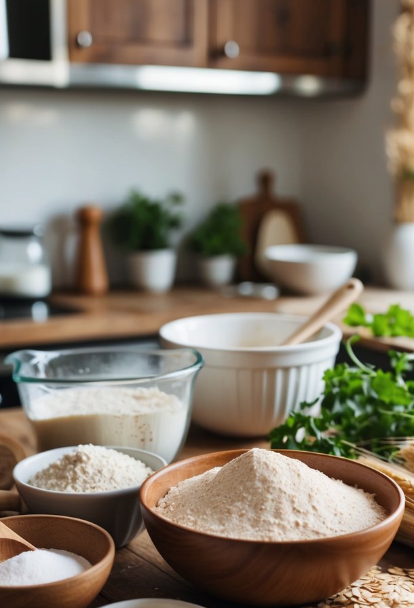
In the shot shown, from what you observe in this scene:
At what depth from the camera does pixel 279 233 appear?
331cm

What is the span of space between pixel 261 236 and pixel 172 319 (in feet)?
3.15

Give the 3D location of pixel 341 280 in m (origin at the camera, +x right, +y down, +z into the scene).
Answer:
(0.48, -0.08, 2.78)

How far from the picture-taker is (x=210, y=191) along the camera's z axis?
326 centimetres

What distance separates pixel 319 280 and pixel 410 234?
0.38 m

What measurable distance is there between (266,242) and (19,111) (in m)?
1.11

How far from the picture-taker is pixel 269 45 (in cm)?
285

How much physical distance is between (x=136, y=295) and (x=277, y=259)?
527 millimetres

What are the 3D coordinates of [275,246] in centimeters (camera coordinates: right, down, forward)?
(29, -24, 325)

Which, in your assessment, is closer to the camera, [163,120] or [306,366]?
[306,366]

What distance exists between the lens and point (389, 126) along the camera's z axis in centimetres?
301

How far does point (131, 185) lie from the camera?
3.08m

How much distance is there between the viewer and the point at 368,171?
10.3 feet

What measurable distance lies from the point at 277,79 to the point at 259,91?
0.08m

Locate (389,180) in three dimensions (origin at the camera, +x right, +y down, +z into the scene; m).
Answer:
(0.71, -0.48, 3.04)

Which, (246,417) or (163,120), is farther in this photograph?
(163,120)

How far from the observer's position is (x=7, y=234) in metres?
2.63

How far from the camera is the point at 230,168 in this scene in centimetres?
331

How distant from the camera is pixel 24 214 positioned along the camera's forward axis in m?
2.89

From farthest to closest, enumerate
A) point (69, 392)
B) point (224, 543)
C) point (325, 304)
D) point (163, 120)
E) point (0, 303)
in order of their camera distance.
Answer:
1. point (163, 120)
2. point (0, 303)
3. point (325, 304)
4. point (69, 392)
5. point (224, 543)

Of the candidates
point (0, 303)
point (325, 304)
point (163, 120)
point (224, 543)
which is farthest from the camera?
point (163, 120)

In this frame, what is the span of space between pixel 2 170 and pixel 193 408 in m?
1.87
